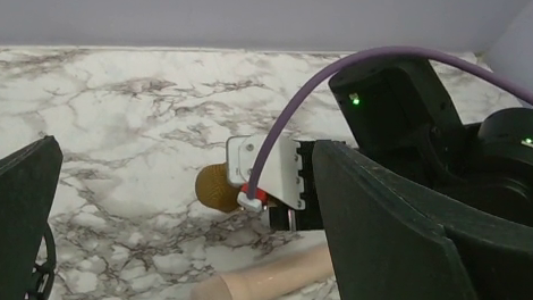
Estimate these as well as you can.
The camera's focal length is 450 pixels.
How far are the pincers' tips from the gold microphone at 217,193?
30 cm.

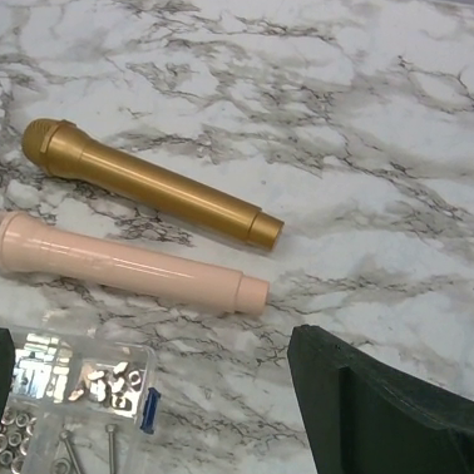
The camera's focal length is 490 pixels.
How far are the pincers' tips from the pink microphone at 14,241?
25 cm.

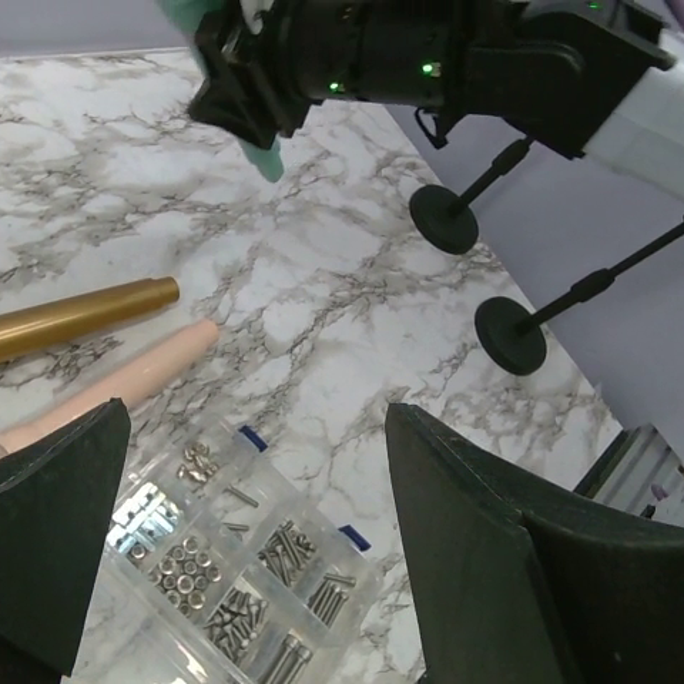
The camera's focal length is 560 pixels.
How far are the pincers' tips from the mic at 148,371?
32 cm.

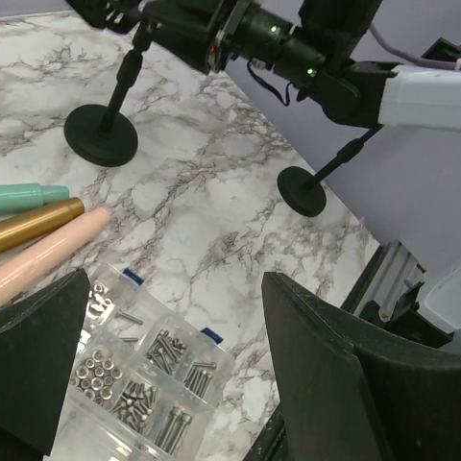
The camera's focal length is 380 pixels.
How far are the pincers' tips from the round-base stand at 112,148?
44 cm.

